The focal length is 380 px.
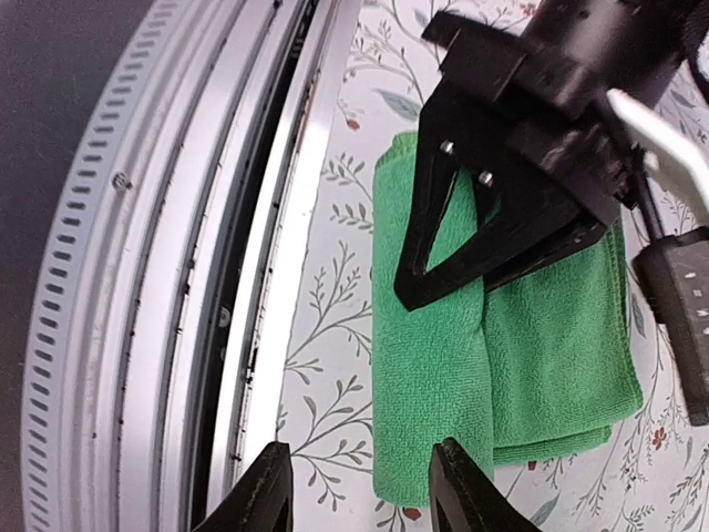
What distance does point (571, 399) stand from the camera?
0.165 m

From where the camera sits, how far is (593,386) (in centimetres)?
16.5

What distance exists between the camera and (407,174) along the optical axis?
0.157m

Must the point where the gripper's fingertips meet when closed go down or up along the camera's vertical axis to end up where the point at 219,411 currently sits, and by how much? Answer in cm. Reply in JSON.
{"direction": "down", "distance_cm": 2.8}

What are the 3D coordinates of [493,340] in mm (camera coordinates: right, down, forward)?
(67, 38, 174)

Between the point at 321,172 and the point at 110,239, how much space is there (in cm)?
13.3

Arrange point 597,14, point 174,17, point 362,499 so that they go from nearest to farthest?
point 597,14 < point 362,499 < point 174,17

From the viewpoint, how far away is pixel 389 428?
0.136 m

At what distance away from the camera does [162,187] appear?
20.0 cm

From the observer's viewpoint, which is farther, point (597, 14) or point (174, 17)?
point (174, 17)

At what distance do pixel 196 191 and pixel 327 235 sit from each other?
81 mm

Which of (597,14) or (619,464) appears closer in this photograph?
(597,14)

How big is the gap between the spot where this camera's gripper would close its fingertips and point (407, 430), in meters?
0.043

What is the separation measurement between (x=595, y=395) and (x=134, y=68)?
1.186 feet

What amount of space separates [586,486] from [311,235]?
217mm

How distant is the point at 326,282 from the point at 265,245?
0.130 feet

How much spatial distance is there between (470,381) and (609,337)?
3.96 inches

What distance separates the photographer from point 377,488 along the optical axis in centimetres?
13.5

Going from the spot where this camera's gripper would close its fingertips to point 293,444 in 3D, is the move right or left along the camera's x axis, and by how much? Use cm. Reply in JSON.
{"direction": "left", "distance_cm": 3.3}

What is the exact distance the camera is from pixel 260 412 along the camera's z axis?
0.178 meters

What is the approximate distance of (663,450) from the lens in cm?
16.9

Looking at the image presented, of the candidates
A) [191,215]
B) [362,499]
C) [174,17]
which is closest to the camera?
[362,499]

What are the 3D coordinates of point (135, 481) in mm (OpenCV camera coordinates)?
(-127, 125, 166)

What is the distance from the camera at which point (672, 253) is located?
2.90 inches

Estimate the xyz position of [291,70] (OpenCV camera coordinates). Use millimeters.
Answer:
(-42, -125, 221)

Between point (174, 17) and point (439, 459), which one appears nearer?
point (439, 459)

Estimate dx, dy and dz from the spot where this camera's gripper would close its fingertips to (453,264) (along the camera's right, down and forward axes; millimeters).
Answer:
(33, -52, 37)
